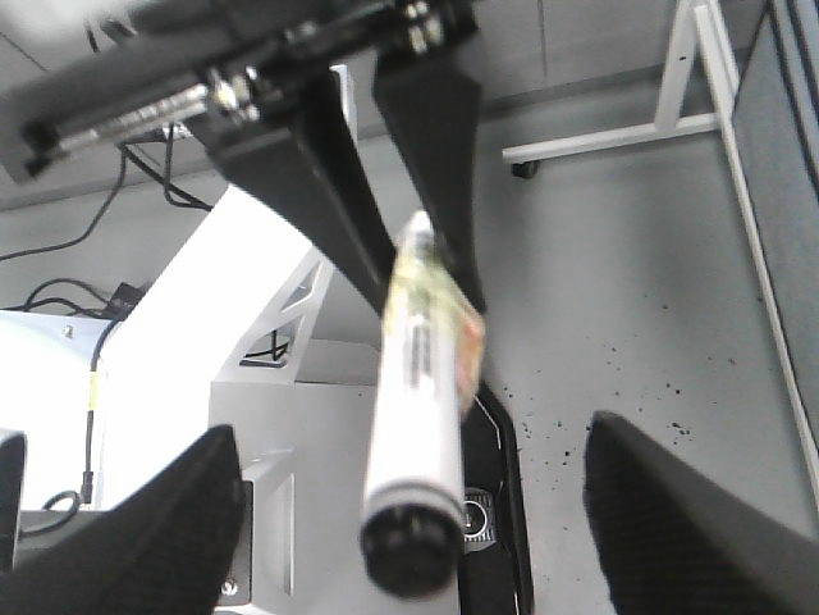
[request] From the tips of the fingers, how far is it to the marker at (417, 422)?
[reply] 25 millimeters
